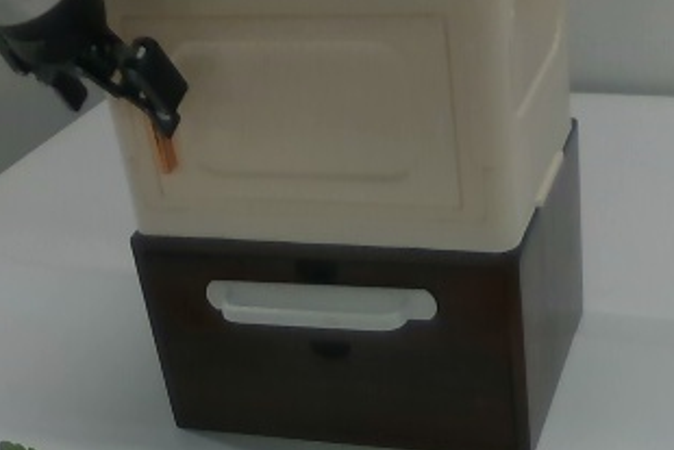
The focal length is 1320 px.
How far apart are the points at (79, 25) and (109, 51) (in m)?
0.04
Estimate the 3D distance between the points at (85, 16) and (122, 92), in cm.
7.4
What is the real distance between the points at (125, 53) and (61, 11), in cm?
6.1
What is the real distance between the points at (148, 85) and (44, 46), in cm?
7.9
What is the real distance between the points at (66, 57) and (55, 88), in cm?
11.0
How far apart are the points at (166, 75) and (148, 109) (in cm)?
3.9
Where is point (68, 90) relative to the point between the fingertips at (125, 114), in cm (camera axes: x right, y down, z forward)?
-4.4, -1.8, -0.3
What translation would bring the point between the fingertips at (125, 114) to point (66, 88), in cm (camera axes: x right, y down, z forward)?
-4.5, -1.9, -0.6
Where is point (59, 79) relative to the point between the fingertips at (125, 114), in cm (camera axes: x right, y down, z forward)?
-4.8, -2.4, -1.6
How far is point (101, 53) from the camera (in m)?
0.94
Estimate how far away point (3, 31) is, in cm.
90.6
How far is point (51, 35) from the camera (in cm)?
90.2
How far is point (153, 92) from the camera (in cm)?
95.5
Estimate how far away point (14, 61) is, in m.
1.01
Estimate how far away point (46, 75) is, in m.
1.00
